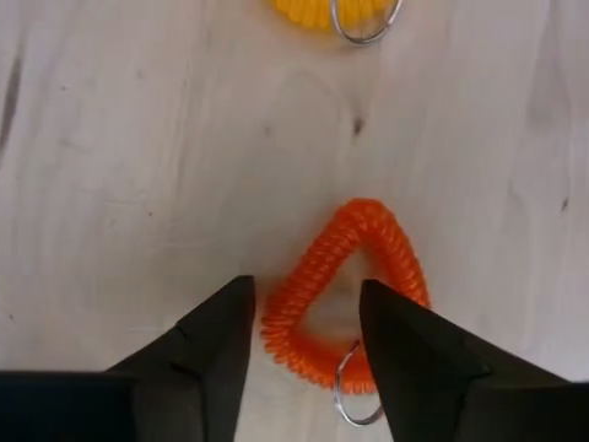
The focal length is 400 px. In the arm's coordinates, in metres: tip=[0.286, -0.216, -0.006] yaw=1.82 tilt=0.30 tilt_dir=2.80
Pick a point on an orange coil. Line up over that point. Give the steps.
Orange coil: at (363, 226)
Where the gripper would land: (301, 294)
Offset right in the image ≈ 0.011 m
Offset up in the image ≈ 0.020 m
Image right, in the arm's axes = (cos(yaw), sin(yaw)) = (cos(1.82), sin(1.82)) = (-0.247, 0.969)
Image up, in the arm's axes = (-sin(yaw), cos(yaw)) = (-0.969, -0.247)
Move = offset right * image right + offset up * image up = 0.011 * (-0.247, 0.969) + 0.020 * (-0.969, -0.247) = (-0.022, 0.006) m
New position = tip + move = (0.286, -0.216) + (-0.022, 0.006) = (0.264, -0.210) m
Length of the move = sqrt((-0.022)^2 + 0.006^2) = 0.023 m
Lined up before moving (within 0.02 m)? 0.023 >= 0.02, so no
